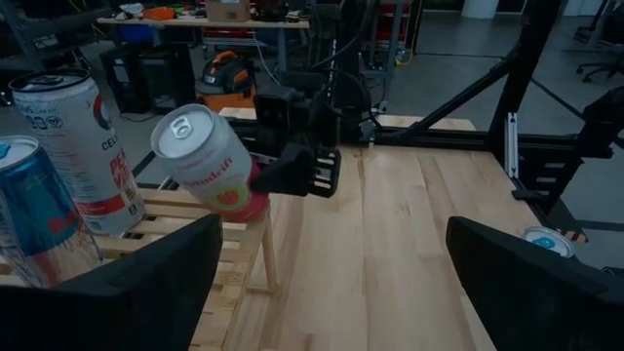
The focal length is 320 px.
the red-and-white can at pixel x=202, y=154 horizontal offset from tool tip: Left 10.7 centimeters
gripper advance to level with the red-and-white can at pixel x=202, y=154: 16.7 centimeters
